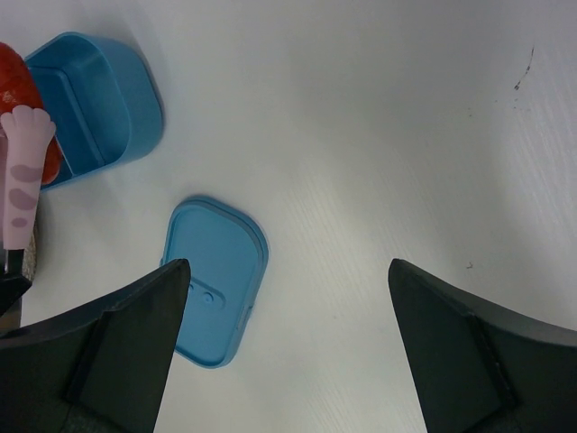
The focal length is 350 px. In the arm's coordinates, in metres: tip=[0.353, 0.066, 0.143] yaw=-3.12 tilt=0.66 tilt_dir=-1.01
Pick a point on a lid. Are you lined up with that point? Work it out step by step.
Lid: at (223, 244)
Where the gripper would land if it went straight down: (355, 195)
Gap right in the picture ≈ -0.114 m
Gap up in the picture ≈ -0.052 m
Picture right, in the arm's axes = (cos(yaw), sin(yaw)) = (cos(-3.12), sin(-3.12)) = (-1.000, -0.022)
Picture up, in the arm's axes = (-sin(yaw), cos(yaw)) = (0.022, -1.000)
Move = gap right * picture right + gap up * picture up = -0.114 * (-1.000, -0.022) + (-0.052) * (0.022, -1.000) = (0.113, 0.055) m
New position = tip + move = (0.353, 0.066) + (0.113, 0.055) = (0.466, 0.121) m
Distance to move = sqrt(0.113^2 + 0.055^2) = 0.126 m
Lined up (within 0.02 m)? 0.126 >= 0.02, so no
